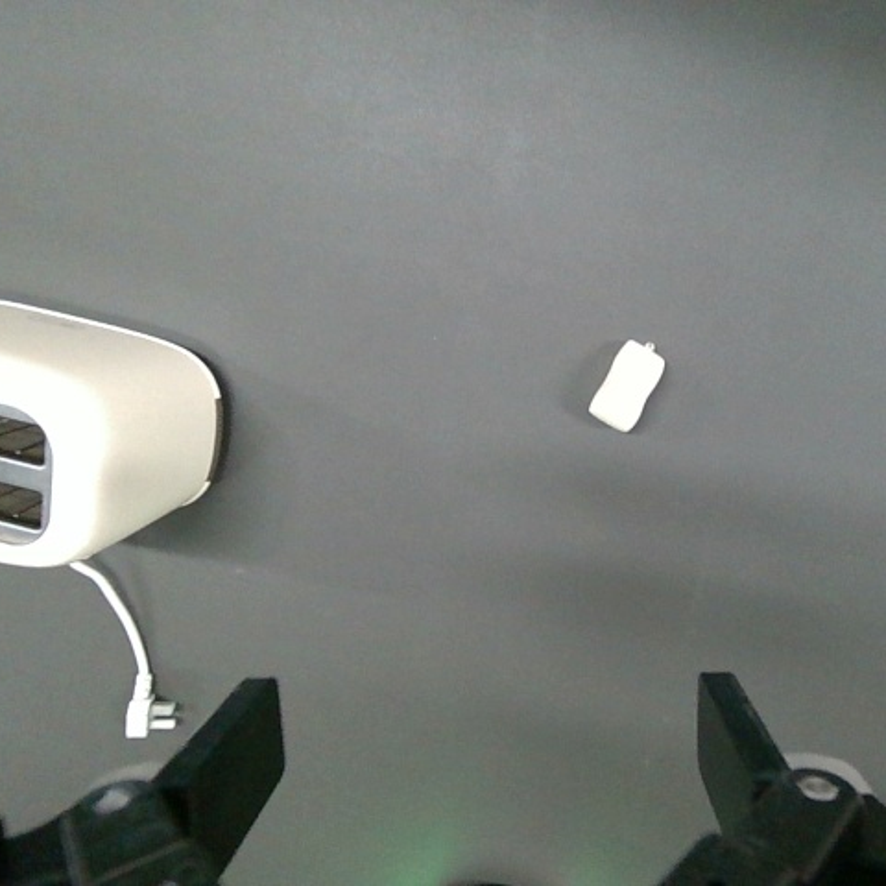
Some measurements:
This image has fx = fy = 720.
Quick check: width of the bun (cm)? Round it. 4 cm
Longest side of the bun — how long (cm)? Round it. 7 cm
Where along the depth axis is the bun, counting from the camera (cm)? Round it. 53 cm
